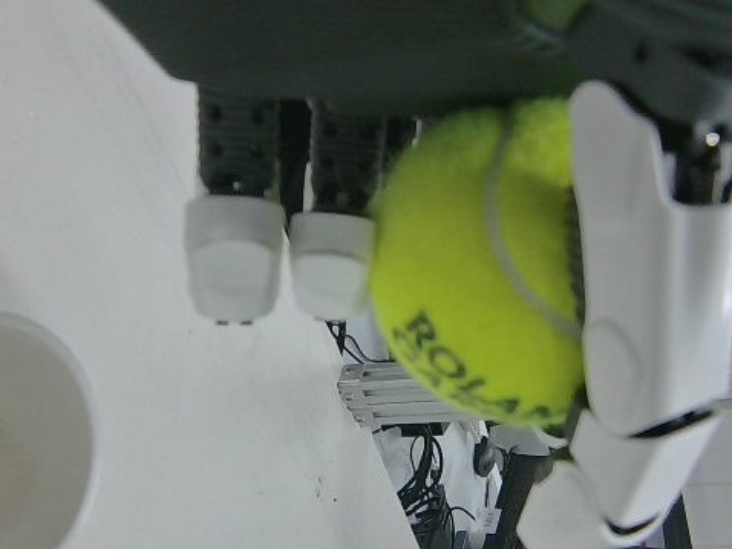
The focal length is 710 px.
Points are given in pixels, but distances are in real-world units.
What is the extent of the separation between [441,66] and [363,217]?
0.042m

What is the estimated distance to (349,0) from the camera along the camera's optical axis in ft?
0.263

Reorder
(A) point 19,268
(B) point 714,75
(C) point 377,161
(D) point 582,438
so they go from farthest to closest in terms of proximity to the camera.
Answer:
(A) point 19,268, (C) point 377,161, (D) point 582,438, (B) point 714,75

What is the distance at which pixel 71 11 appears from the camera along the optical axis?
0.413 metres

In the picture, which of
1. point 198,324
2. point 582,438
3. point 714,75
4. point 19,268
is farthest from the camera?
point 198,324

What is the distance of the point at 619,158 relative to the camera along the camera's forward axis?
82 millimetres

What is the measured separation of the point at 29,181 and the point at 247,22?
32.8 centimetres

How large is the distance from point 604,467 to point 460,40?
6.3 cm

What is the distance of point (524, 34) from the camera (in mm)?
84

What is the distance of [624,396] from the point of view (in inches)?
3.63

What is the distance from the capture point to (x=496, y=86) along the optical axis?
0.102 meters

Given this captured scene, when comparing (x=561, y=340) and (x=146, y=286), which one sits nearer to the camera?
(x=561, y=340)

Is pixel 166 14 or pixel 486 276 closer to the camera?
pixel 166 14

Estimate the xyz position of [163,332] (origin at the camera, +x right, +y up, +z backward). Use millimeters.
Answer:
(-131, -38, -455)

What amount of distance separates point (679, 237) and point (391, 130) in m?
0.071

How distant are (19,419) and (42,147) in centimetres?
16.5

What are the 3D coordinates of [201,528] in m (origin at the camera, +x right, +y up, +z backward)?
(-0.109, -0.169, -0.467)

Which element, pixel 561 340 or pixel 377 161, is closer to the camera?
pixel 561 340

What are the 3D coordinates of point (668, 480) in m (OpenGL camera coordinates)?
(0.043, -0.029, -0.100)

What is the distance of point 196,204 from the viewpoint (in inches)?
4.99

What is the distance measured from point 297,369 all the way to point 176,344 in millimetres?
170

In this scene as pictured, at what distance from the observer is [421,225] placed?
0.111 m

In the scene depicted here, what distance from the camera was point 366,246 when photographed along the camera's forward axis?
124 mm
